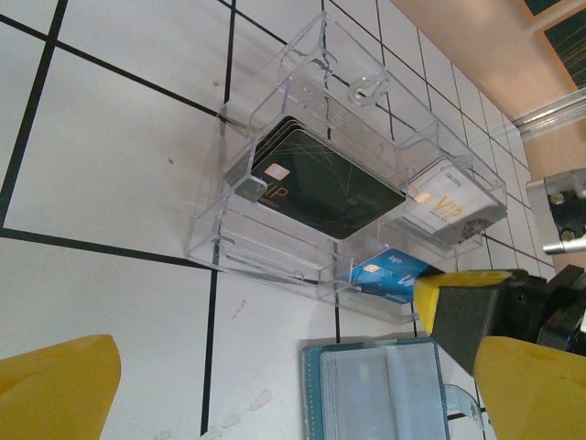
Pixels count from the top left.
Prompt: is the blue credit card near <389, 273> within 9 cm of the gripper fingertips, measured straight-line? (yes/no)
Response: No

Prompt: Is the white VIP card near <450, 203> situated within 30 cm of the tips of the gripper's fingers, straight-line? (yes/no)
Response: Yes

